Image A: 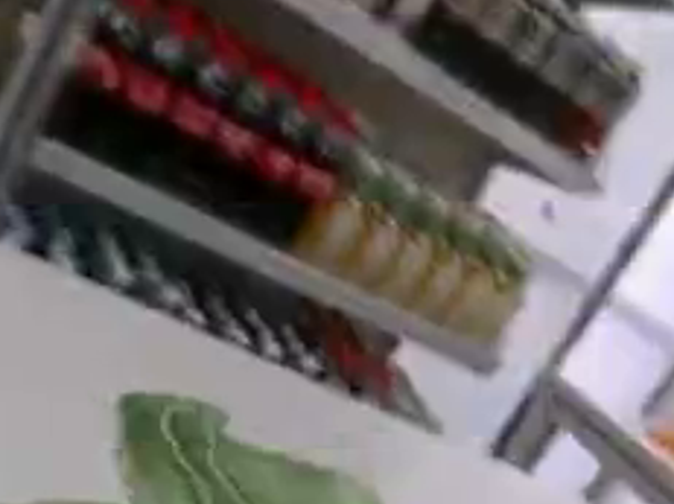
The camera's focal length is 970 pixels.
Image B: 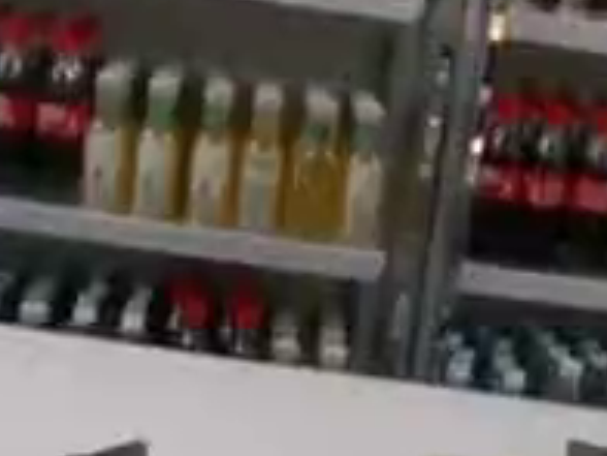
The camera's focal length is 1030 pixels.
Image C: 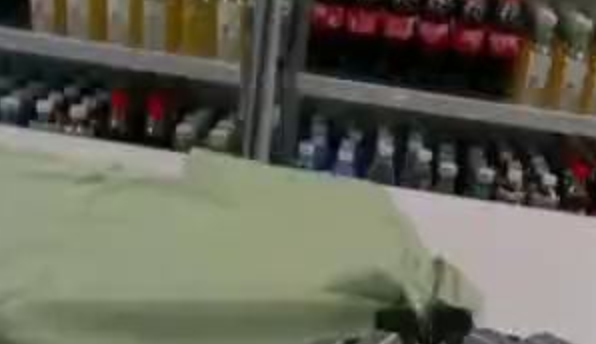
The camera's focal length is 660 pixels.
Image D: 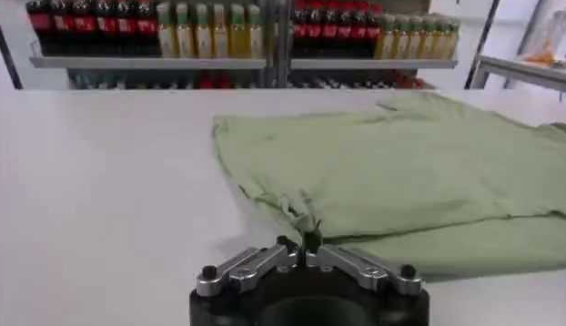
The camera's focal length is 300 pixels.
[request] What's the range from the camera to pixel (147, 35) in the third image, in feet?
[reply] Roughly 5ft from the viewpoint.
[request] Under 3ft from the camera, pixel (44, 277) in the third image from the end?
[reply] No
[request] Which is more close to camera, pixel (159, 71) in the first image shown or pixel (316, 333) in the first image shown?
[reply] Pixel (159, 71) in the first image shown.
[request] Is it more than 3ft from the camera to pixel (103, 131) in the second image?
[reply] Yes
